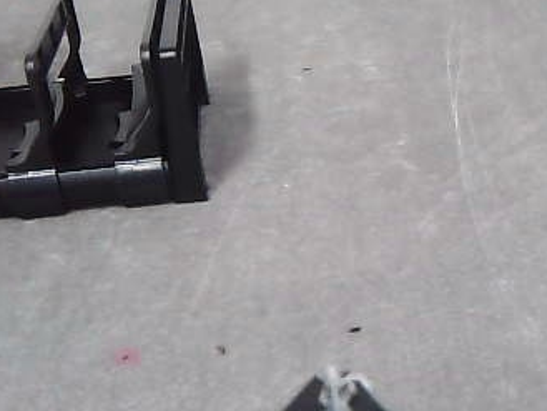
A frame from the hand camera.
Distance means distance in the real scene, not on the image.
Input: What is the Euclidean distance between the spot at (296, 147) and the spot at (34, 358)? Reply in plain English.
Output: Approximately 17.9 centimetres.
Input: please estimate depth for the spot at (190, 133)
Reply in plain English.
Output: Roughly 36.2 centimetres from the viewpoint.
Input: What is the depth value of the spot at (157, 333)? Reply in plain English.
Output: 30.0 centimetres from the camera.
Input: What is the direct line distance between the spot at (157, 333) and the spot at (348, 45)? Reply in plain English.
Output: ~28.1 centimetres
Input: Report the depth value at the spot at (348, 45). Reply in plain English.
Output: Looks like 51.1 centimetres.
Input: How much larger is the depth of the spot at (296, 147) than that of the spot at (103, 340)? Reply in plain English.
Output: The spot at (296, 147) is farther by 11.0 centimetres.
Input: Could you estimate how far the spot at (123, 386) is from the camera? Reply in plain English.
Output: 27.8 centimetres.
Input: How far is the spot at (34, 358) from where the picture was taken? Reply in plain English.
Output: The camera is 29.5 centimetres from the spot at (34, 358).
